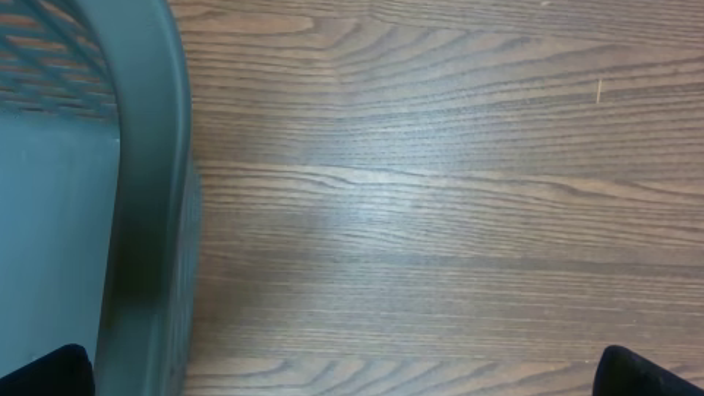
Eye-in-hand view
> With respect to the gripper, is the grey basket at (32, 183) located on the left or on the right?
left
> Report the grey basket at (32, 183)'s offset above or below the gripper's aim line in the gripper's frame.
down: 7.2 cm
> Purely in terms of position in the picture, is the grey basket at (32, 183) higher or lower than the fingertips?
higher
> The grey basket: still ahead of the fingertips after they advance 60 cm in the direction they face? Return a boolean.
false
